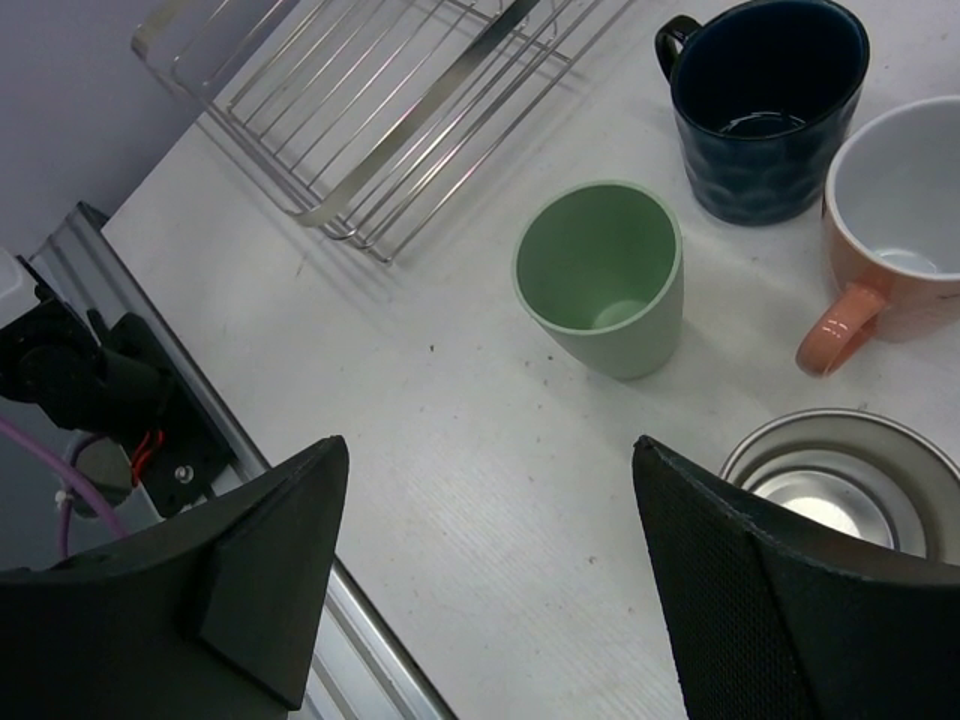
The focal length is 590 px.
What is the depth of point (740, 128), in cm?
36.5
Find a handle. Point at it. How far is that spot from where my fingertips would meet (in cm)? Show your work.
Where the fingertips would meet: at (486, 440), depth ≈ 14.9 cm
Handle: at (842, 330), depth ≈ 23.8 cm
Forward = object depth - fingertip depth = 23.8 - 14.9 = 8.9 cm
Right of the fingertips ≈ 14.4 cm
Down from the fingertips ≈ -3.4 cm
Distance = √(forward² + right² + down²) = √(8.9² + 14.4² + (-3.4)²) = 17.3 cm
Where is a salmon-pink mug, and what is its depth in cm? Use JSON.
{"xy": [891, 195], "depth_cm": 27.4}
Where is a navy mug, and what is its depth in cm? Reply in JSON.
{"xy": [765, 78], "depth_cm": 33.6}
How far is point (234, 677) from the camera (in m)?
0.09
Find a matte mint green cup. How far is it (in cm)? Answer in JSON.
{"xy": [597, 261], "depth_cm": 32.6}
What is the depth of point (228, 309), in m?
0.49
